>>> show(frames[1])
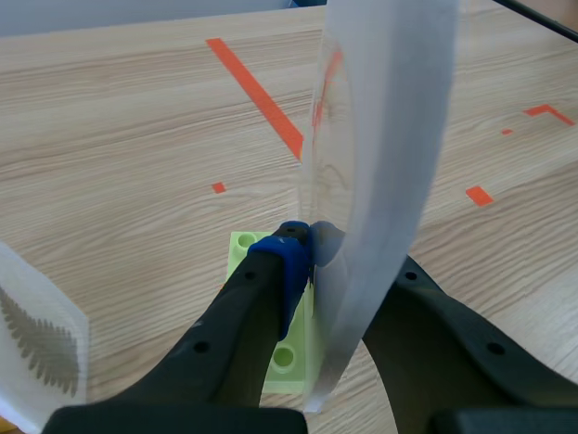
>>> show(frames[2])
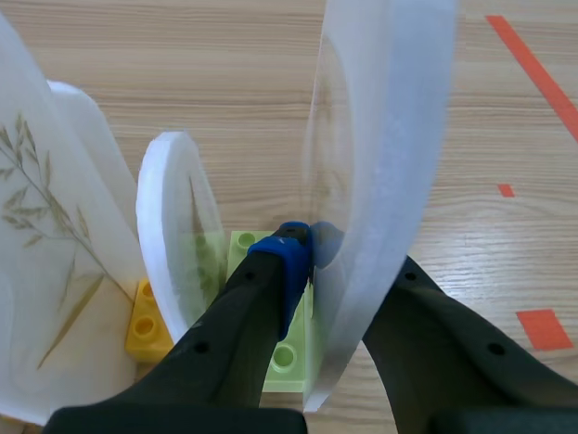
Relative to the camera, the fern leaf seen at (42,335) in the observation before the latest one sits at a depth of 15.5cm.
